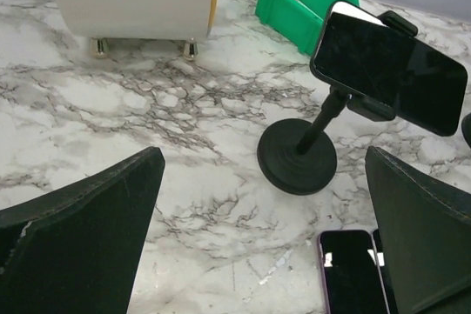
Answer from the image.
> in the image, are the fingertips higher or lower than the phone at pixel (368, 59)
In the image, the fingertips appear lower than the phone at pixel (368, 59).
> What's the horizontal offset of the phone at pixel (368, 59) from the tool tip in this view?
Estimate: 3.1 inches right.
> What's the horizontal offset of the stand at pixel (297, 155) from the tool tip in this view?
Estimate: 1.2 inches right.
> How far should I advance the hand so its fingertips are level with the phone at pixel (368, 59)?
The phone at pixel (368, 59): 5.0 inches.
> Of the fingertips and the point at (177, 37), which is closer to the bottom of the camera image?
The fingertips are closer to the bottom edge than the point at (177, 37).
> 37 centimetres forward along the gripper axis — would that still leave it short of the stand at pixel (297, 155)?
No.
